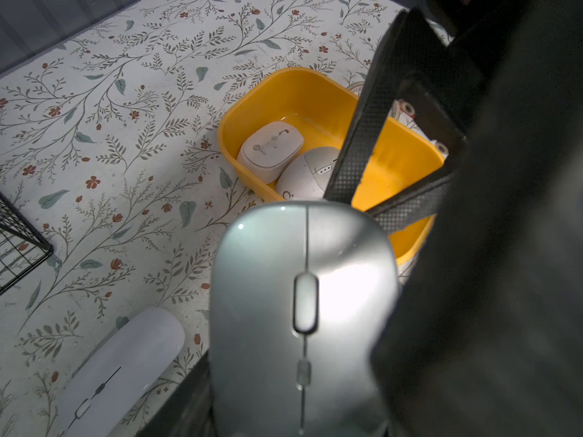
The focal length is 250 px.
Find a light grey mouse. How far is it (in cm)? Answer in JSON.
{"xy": [304, 279], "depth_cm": 6.4}
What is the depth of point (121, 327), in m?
0.248
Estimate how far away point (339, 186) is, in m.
0.085
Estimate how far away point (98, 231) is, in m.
0.283
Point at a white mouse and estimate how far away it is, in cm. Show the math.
Pixel: (114, 378)
Edge pixels: (94, 354), (141, 395)
Size in pixels = sqrt((141 - 94)**2 + (395 - 354)**2) = 62 px
Actual size ~ 5.6 cm
Depth = focal length * actual size / size in pixels = 250 * 5.6 / 62 = 22.6 cm
